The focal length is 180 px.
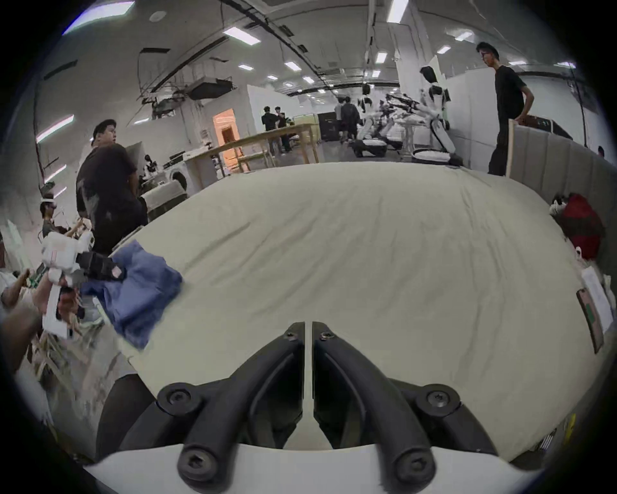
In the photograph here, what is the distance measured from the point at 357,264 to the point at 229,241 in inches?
11.19

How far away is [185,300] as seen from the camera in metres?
0.254

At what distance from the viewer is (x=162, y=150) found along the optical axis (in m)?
4.655

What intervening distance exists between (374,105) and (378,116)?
0.776ft

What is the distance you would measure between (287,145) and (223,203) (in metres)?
6.043

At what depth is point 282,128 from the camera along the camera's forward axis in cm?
154.9

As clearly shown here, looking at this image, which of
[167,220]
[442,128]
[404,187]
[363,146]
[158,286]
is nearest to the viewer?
[158,286]

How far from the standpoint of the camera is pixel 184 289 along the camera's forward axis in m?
0.275

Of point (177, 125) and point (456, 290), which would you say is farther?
point (177, 125)

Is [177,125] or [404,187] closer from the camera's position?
[404,187]

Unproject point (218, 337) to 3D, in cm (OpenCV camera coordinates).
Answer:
(-11.6, 11.5, 19.6)

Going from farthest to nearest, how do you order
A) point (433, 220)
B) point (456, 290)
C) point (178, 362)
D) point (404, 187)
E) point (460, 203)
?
point (404, 187) → point (460, 203) → point (433, 220) → point (456, 290) → point (178, 362)

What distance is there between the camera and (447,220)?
33.3 centimetres

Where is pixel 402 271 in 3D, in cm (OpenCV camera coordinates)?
(13.7, 3.6, 24.2)

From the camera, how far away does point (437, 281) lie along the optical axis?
21.3cm

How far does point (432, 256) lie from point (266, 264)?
0.911ft

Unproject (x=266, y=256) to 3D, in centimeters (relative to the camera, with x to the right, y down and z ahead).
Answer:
(-7.5, 1.7, 32.0)

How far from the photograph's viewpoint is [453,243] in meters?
0.269

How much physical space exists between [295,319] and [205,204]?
72.5 cm

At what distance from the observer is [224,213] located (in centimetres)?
54.9

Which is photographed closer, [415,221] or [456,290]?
[456,290]

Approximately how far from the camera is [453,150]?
1.623m

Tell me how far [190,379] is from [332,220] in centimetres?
38.2
